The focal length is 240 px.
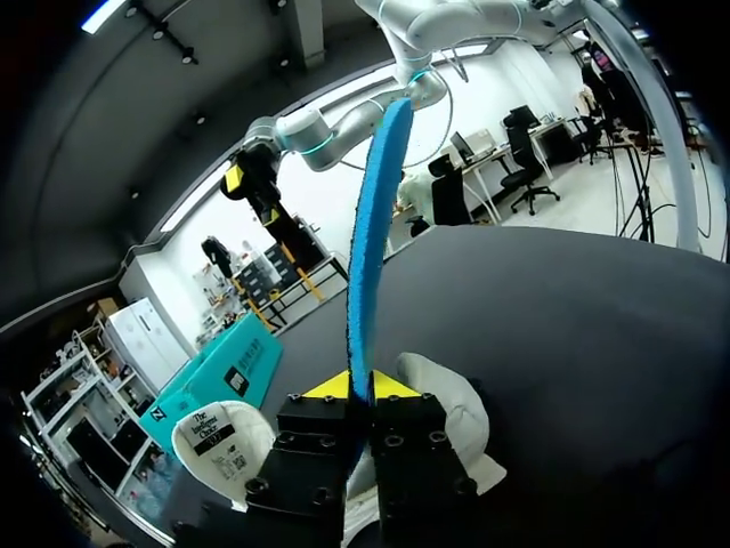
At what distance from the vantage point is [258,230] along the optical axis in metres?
3.019

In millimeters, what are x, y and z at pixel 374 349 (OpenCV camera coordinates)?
(21, 121, 406)

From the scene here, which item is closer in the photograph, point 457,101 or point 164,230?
point 164,230

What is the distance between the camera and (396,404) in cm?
7.9

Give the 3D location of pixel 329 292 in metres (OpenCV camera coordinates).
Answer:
(-0.461, 0.174, 3.281)

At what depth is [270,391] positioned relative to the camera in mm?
486

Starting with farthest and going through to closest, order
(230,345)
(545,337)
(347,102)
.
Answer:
(347,102), (230,345), (545,337)

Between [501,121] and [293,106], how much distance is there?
3289 mm

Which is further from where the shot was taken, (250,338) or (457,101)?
(457,101)

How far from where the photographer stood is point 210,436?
115 mm

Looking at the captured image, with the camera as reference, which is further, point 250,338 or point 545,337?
point 250,338

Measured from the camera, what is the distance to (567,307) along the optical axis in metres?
0.203

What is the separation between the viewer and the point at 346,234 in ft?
10.170

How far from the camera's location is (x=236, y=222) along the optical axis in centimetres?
297.9

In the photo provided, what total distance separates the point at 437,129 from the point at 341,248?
2.250 m

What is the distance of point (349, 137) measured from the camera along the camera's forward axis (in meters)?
0.550

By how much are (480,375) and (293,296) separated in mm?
3250

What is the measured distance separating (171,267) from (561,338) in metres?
4.357

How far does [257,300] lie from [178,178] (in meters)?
2.121

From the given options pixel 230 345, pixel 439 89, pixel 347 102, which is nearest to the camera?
pixel 230 345

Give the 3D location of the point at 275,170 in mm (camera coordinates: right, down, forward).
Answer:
(-178, -224, 434)

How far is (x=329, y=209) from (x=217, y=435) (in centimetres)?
310.2

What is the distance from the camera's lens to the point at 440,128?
113.72 inches
